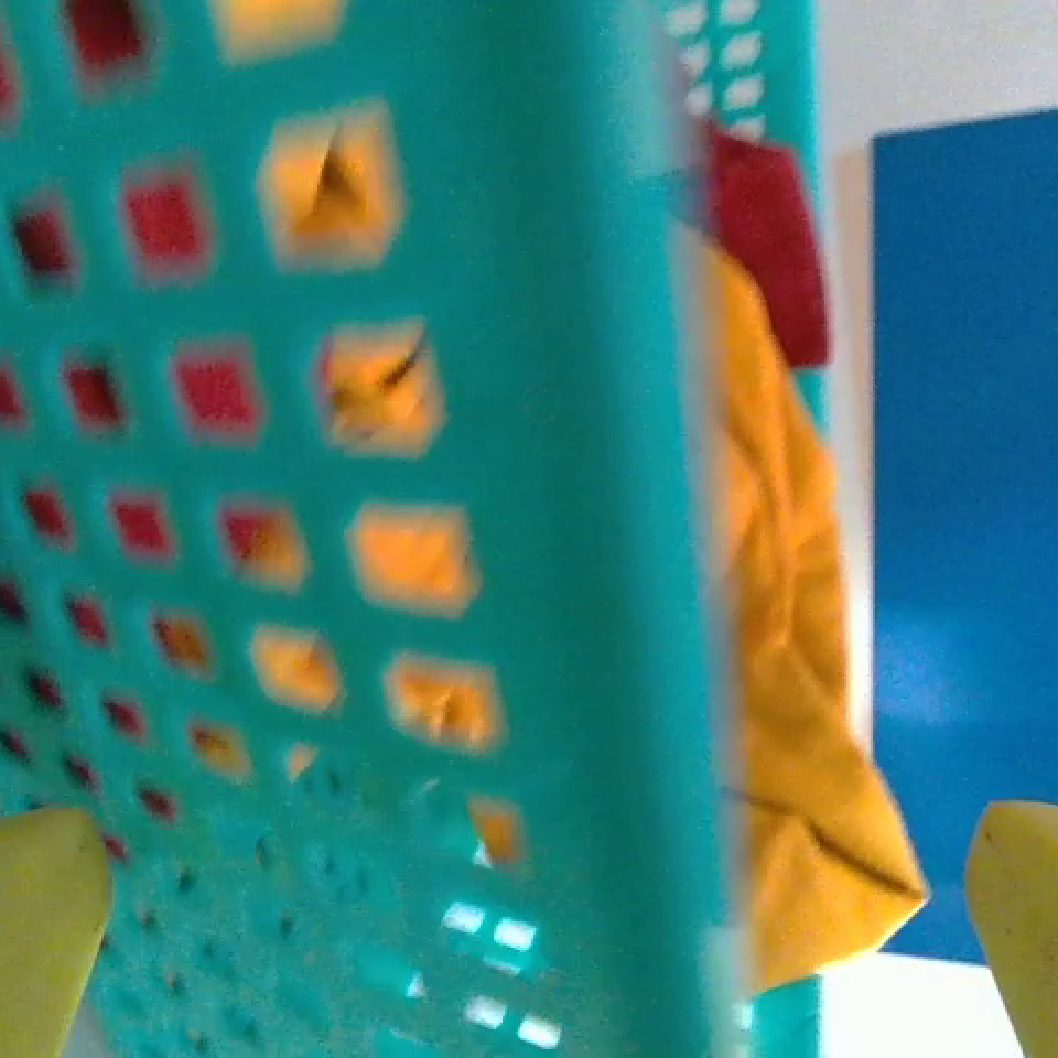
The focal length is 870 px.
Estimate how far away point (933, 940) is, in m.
0.468
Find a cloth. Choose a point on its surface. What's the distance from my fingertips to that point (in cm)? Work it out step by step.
Where the fingertips would meet: at (535, 850), depth ≈ 9.4 cm
Cloth: at (836, 876), depth ≈ 21.8 cm
Forward = object depth − fingertip depth = 21.8 − 9.4 = 12.4 cm
Right of the fingertips ≈ 7.8 cm
Down from the fingertips ≈ 5.3 cm
Total distance = √(forward² + right² + down²) = √(12.4² + 7.8² + 5.3²) = 15.6 cm
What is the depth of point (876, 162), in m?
0.362
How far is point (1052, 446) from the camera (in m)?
0.375
